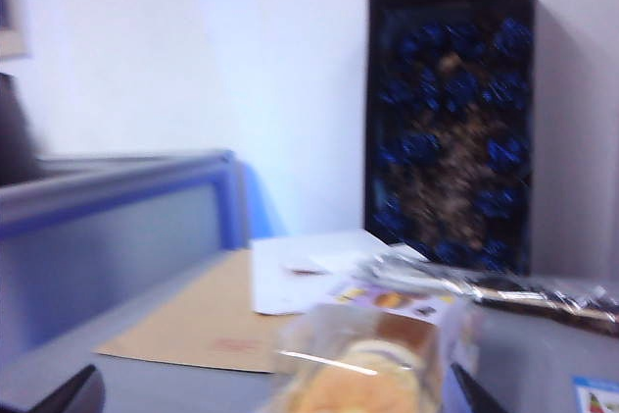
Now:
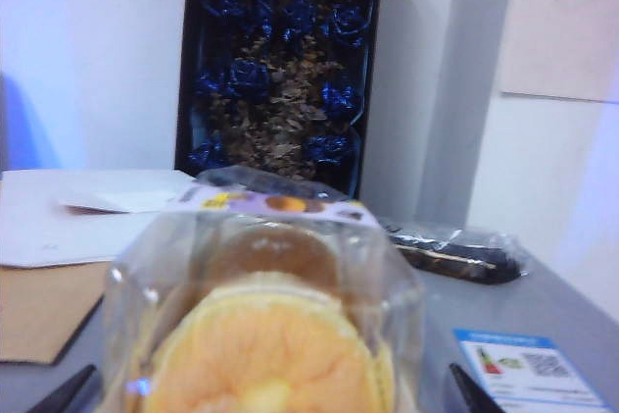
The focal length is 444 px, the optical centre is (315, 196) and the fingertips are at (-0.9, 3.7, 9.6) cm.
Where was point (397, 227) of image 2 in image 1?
[540, 286]
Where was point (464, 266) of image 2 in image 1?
[604, 323]
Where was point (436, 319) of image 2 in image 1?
[564, 368]
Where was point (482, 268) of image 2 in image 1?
[618, 325]
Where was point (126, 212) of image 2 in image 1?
[330, 273]
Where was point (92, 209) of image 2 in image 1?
[308, 271]
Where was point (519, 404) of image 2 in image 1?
out of view
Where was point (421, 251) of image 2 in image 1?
[564, 310]
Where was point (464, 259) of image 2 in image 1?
[605, 317]
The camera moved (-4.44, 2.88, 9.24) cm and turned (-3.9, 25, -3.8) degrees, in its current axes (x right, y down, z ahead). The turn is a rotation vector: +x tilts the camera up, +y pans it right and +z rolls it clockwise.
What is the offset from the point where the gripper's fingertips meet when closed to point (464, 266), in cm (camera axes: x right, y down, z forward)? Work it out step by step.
Match in image 1: (604, 323)
Lens distortion: small
With the camera's turn undone = (604, 323) rotated by (3.9, -25, 3.8) degrees = (369, 284)
Parallax in x = 369 - 464 = -95 px
Pixels from centre = 369 - 315 = 54 px
Depth = (focal length * move right - pixels from centre * move ahead) / parallax = (444 * (-4.44) - 54 * 9.24) / (-95) = (-1971.36 - 498.96) / (-95) = -2470.32 / (-95) = 26.0 cm
Right of the camera = (x - centre x) * depth / focal length = (464 - 315) * 26.0 / 444 = 8.7 cm
Down from the camera = (y - centre y) * depth / focal length = (266 - 196) * 26.0 / 444 = 4.1 cm
From the fingertips = (right, down, depth) - fingertips = (8.7, 4.1, 26.0) - (-0.9, 3.7, 9.6) = (9.6, 0.4, 16.4) cm
Between the fingers? no
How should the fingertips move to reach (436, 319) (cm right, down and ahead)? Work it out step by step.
Match in image 1: (564, 368)
Lens distortion: small
With the camera's turn undone = (564, 368) rotated by (3.9, -25, 3.8) degrees = (337, 323)
Parallax in x = 337 - 436 = -99 px
Pixels from centre = 337 - 315 = 22 px
Depth = (focal length * move right - pixels from centre * move ahead) / parallax = (444 * (-4.44) - 22 * 9.24) / (-99) = (-1971.36 - 203.28) / (-99) = -2174.64 / (-99) = 22.0 cm
Right of the camera = (x - centre x) * depth / focal length = (436 - 315) * 22.0 / 444 = 6.0 cm
Down from the camera = (y - centre y) * depth / focal length = (319 - 196) * 22.0 / 444 = 6.1 cm
From the fingertips = (right, down, depth) - fingertips = (6.0, 6.1, 22.0) - (-0.9, 3.7, 9.6) = (6.9, 2.4, 12.4) cm
Between the fingers? no
